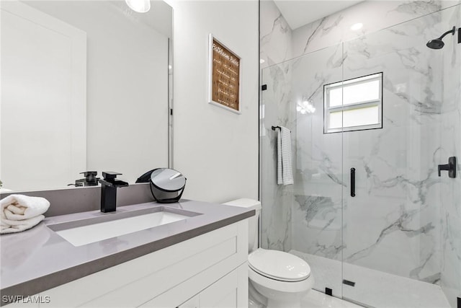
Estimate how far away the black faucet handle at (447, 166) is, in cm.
160.2
